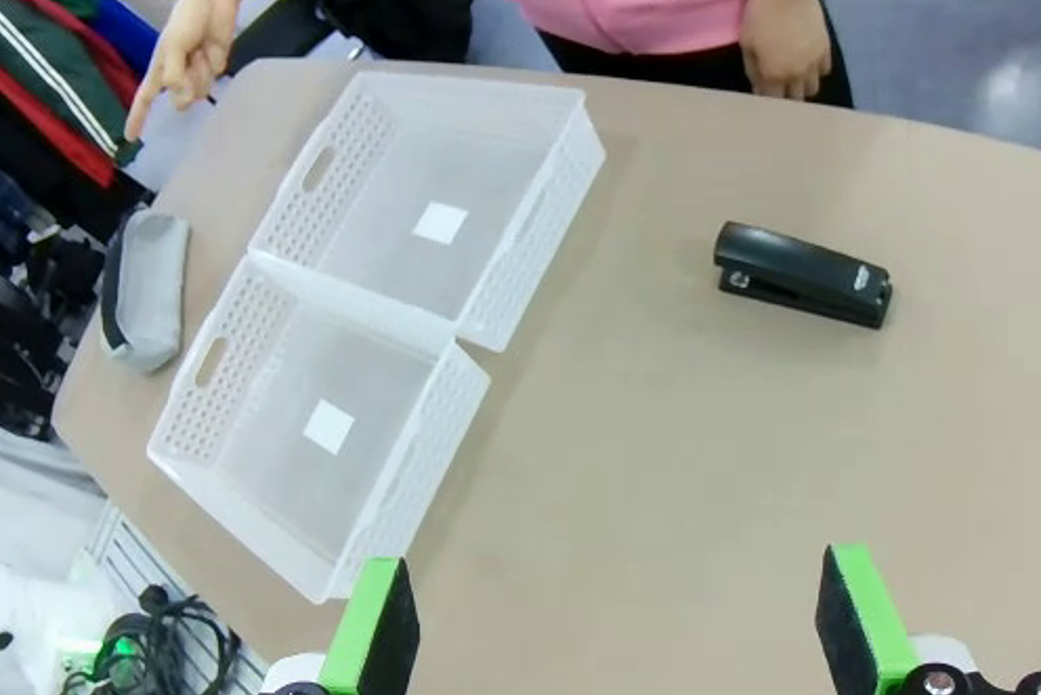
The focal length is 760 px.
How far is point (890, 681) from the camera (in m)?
0.097
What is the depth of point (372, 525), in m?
0.504
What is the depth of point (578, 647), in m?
0.477
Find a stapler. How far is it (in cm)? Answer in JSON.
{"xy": [804, 276], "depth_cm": 46.8}
